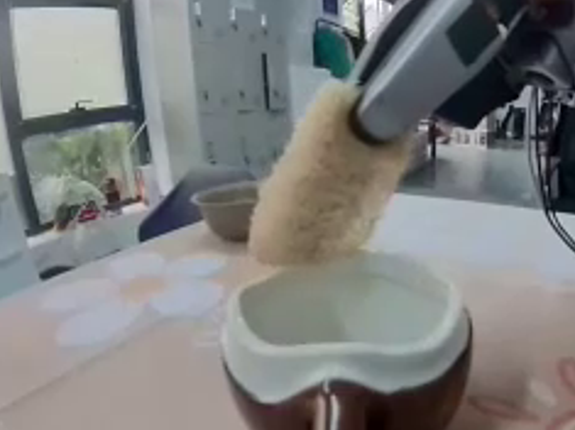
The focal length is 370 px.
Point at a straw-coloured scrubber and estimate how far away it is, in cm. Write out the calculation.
Position in the image: (324, 184)
Edges: (279, 157), (380, 217)
Size in pixels = √((380 − 279)² + (217 − 157)²) = 117 px
Actual size ≈ 5.5 cm
Distance = focal length × actual size ÷ size in pixels = 370 × 5.5 ÷ 117 = 17.4 cm
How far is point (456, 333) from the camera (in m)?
0.13
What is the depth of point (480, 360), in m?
0.20
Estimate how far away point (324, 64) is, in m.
3.04
